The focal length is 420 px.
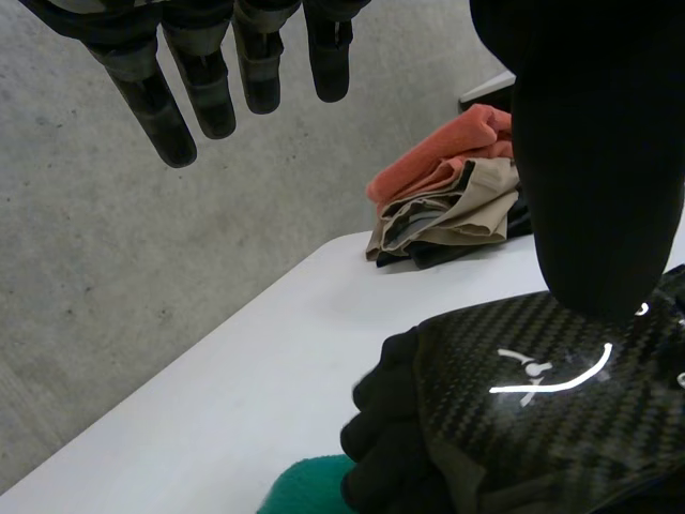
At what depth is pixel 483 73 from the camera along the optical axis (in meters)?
1.906

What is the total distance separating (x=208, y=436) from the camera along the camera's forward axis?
0.437 meters

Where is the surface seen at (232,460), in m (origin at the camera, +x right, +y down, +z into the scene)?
(-0.102, 0.184, 0.383)

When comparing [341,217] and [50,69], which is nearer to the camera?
[50,69]

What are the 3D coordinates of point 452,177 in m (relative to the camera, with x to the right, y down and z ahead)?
(0.143, -0.110, 0.552)

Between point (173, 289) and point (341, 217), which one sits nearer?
point (173, 289)

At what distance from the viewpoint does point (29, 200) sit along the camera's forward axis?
56.2 centimetres

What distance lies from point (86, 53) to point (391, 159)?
81.5 centimetres

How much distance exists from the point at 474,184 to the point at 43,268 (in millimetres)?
586

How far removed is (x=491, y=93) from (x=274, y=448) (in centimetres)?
164.4

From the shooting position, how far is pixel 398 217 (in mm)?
611

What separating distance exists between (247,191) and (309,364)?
1.516ft

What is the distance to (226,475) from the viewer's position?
368mm

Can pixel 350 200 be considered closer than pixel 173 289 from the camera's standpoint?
No

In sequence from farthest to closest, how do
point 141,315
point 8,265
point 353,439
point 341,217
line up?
point 341,217 > point 141,315 > point 8,265 > point 353,439

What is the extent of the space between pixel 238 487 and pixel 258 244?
0.554 metres

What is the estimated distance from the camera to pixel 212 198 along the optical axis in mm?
777

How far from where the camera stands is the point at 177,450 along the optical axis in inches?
17.22

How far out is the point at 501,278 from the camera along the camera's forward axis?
0.500 meters

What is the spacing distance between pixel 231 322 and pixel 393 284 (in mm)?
313

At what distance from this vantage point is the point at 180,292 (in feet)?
2.336

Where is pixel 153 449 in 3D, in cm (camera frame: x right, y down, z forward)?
(-20.9, 20.8, 45.9)

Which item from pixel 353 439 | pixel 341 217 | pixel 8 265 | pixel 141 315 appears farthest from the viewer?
pixel 341 217
